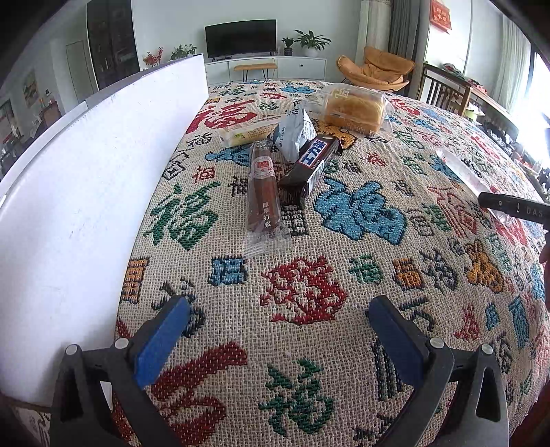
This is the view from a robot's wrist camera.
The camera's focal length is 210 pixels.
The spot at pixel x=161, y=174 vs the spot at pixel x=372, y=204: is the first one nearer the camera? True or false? False.
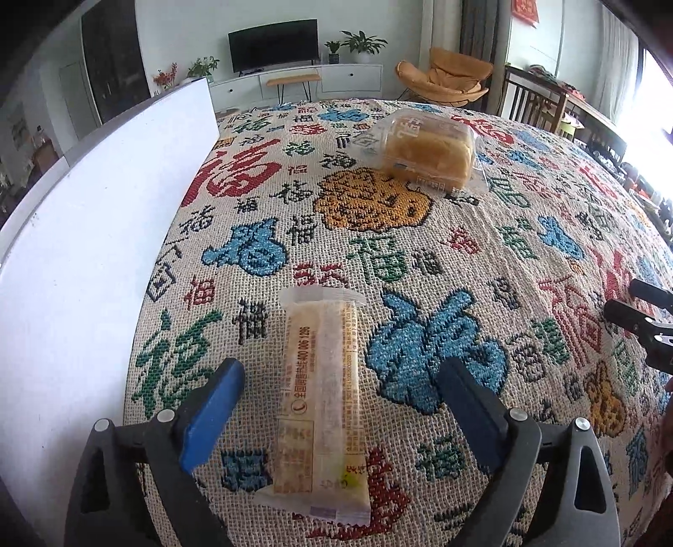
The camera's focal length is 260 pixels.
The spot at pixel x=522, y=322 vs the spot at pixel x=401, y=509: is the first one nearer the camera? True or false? False.
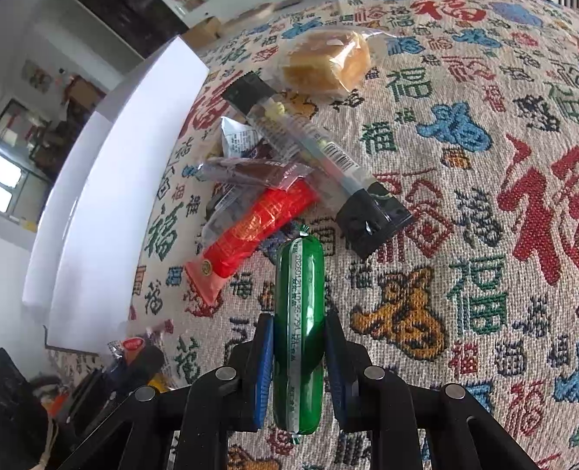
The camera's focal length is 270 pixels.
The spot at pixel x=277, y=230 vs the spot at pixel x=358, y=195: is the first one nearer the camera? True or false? False.
